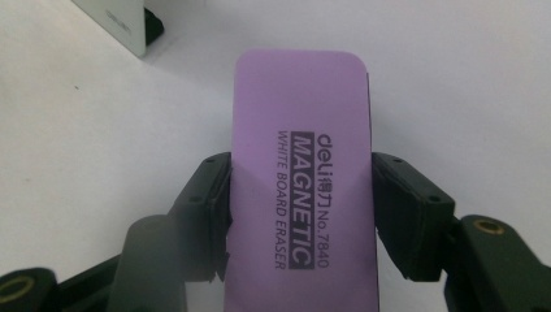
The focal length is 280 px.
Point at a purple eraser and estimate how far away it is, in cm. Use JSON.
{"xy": [303, 261], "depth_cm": 7.8}
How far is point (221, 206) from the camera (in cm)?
7.4
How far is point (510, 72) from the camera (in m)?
0.189
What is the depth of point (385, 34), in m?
0.193
